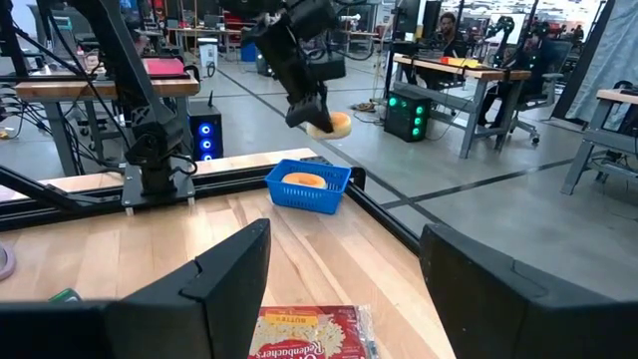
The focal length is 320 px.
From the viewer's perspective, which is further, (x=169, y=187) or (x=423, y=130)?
(x=423, y=130)

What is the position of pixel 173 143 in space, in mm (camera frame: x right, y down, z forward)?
(-262, -63, 587)

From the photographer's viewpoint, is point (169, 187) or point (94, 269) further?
point (169, 187)

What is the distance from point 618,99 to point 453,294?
2.896 meters

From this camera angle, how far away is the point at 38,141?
2782 millimetres

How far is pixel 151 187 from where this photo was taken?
0.608 meters

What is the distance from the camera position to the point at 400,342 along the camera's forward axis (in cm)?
38.1

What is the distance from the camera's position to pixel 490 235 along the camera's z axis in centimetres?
206.6

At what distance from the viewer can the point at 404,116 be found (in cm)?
354.7

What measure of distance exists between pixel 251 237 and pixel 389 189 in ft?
8.302

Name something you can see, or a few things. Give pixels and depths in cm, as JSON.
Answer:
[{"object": "blue basket", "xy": [307, 186], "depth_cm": 61.2}]

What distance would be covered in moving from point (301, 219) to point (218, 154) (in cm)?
219.6

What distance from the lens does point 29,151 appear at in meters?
2.580

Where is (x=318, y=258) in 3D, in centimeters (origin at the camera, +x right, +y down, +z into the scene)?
(0.2, 12.8, 51.0)

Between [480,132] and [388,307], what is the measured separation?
10.891ft

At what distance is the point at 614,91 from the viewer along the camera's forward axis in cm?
217.5

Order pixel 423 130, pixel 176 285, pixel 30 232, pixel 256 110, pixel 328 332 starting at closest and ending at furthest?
pixel 176 285
pixel 328 332
pixel 30 232
pixel 423 130
pixel 256 110

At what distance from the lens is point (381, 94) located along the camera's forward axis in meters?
5.158
